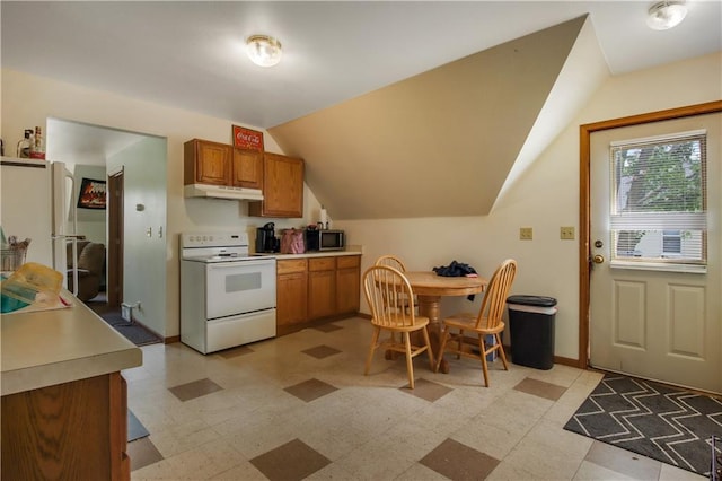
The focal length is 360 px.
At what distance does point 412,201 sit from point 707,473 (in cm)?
304

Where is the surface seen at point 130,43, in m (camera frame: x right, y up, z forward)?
(-1.54, 1.31, 2.41)

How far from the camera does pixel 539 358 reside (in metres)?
3.04

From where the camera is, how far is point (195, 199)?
152 inches

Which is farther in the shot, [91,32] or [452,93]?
[452,93]

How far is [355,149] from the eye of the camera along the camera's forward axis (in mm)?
3943

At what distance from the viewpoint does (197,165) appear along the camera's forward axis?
11.9 ft

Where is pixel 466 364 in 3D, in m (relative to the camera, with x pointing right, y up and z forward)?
(0.93, -1.09, 3.18)

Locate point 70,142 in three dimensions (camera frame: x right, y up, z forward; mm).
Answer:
(-3846, 1292, 4781)

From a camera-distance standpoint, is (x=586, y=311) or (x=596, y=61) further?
(x=586, y=311)

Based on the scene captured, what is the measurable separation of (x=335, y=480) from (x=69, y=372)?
139 cm

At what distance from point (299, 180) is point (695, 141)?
12.3 ft

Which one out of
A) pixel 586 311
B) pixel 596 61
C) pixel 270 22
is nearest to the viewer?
pixel 270 22

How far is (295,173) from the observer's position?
4531mm

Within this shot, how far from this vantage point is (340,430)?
2100mm

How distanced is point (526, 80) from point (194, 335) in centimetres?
359

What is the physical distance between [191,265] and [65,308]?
2.47 m

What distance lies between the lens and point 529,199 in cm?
334

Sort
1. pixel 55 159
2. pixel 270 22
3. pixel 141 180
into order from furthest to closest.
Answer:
pixel 55 159 > pixel 141 180 > pixel 270 22

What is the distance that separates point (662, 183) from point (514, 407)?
205 cm

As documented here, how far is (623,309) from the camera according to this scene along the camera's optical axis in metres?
2.94

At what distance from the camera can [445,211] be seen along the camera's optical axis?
394 cm

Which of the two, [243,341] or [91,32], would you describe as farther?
[243,341]
